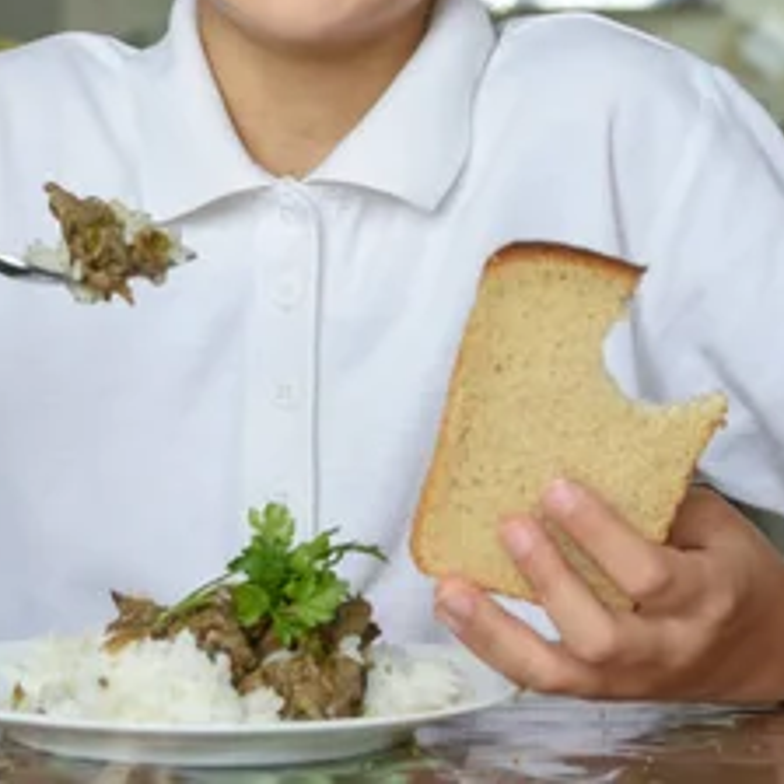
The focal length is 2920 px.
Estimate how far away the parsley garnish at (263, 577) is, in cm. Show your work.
Endpoints: (163, 627), (382, 553)
Physical span ≈ 8.0 cm
Span in pixels = √((382 - 163)² + (627 - 553)²) = 231 px
Distance = focal length · physical span / span in pixels = 2920 · 8.0 / 231 = 101.1 cm
